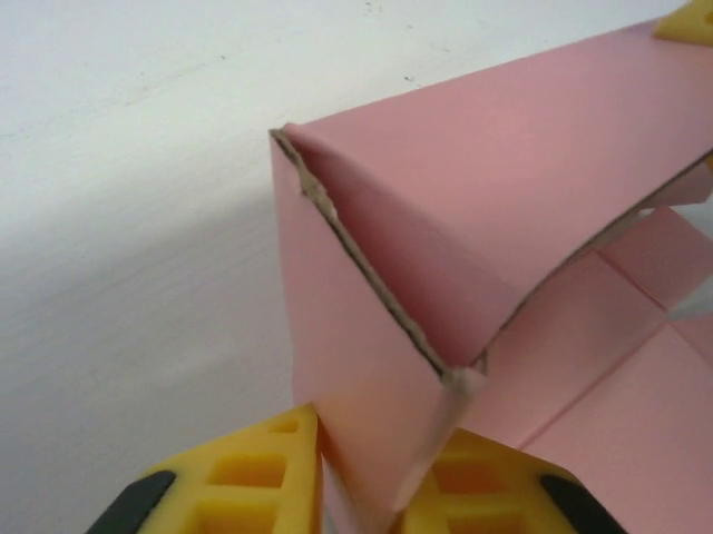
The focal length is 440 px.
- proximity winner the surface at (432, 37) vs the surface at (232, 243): surface at (232, 243)
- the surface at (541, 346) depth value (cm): 15.9
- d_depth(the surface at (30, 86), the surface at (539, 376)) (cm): 2.8
